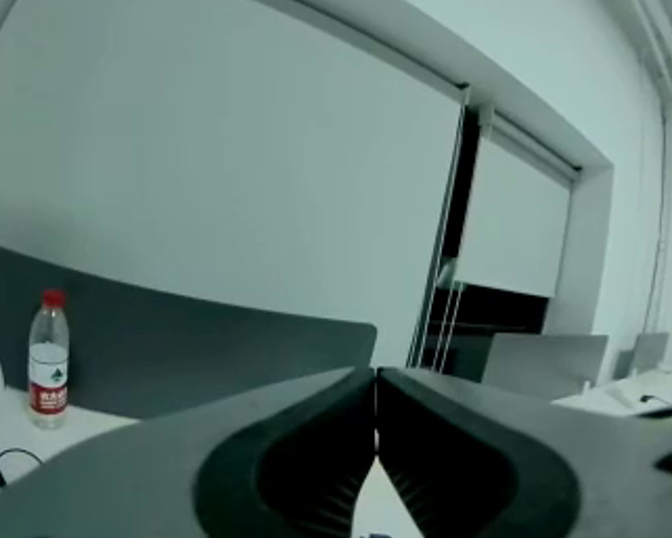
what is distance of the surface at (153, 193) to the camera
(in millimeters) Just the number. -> 616
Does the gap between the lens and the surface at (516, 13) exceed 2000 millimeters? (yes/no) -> no
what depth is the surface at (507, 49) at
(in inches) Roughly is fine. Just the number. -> 29
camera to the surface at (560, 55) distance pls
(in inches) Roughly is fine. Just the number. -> 33
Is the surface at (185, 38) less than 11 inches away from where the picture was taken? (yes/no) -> no
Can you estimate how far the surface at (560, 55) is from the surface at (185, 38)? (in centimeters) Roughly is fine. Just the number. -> 127
